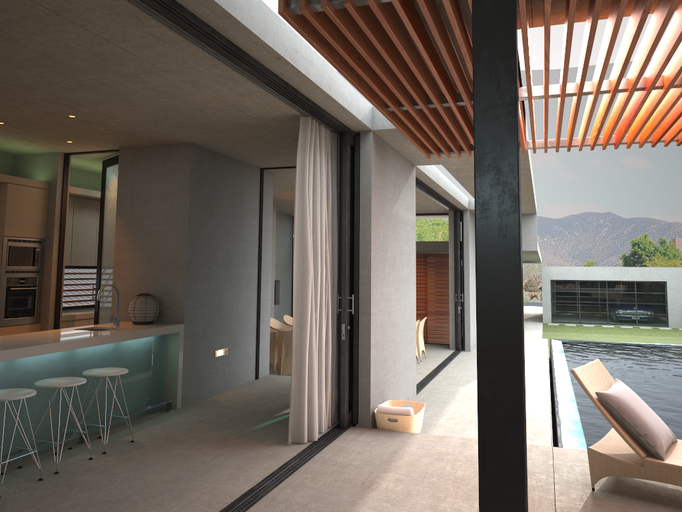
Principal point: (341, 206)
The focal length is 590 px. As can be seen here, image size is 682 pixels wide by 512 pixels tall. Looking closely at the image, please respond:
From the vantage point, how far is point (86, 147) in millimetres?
7064

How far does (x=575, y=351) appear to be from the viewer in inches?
545

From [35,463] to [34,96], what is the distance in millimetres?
2896

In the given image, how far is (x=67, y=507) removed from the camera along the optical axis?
148 inches

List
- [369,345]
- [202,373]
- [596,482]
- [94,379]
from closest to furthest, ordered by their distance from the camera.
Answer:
1. [596,482]
2. [94,379]
3. [369,345]
4. [202,373]

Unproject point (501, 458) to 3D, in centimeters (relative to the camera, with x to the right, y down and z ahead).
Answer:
(43, 68, 159)

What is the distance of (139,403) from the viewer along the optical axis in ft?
19.8

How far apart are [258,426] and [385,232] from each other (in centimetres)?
239

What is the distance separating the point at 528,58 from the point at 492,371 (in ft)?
7.69

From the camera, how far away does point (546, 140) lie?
5.58 m

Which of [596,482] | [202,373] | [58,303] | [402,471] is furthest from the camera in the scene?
[58,303]

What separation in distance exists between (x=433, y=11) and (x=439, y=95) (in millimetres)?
1523

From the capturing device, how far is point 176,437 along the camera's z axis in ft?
17.4

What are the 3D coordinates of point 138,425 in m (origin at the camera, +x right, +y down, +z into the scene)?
(-1.97, 2.12, 5.72)

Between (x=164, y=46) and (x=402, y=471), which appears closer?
(x=164, y=46)

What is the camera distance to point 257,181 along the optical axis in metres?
8.31

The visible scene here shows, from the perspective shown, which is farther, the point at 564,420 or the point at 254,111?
the point at 564,420

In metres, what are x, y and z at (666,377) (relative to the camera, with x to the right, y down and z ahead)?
(5.80, 3.04, 10.50)

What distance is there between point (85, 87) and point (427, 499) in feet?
13.1

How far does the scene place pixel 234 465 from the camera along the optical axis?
15.0ft

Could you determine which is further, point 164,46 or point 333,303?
point 333,303

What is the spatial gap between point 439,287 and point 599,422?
1096 centimetres

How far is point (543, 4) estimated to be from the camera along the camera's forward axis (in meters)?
2.90
